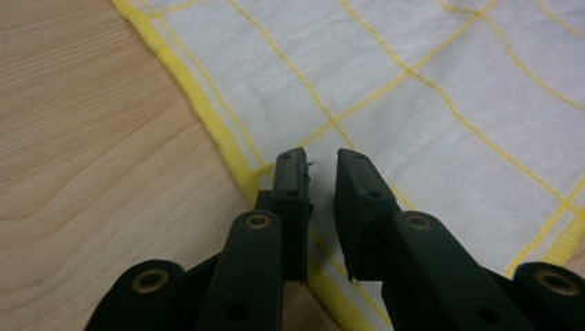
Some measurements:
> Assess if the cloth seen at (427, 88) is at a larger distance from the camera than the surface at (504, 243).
Yes
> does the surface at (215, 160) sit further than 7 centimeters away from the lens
Yes
